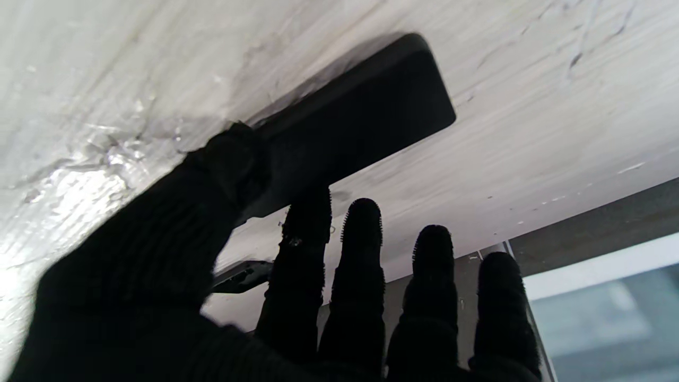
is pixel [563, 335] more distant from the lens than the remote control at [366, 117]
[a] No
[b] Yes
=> [b] Yes
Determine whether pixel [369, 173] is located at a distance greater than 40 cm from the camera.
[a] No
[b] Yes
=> [a] No
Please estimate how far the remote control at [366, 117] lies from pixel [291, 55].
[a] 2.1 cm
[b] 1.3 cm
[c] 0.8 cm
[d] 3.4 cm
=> [d] 3.4 cm
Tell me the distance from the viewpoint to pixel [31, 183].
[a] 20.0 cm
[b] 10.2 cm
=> [b] 10.2 cm
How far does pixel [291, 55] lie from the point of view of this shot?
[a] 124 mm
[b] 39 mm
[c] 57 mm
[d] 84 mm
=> [d] 84 mm
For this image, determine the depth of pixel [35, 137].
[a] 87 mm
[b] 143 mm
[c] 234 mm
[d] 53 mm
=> [a] 87 mm
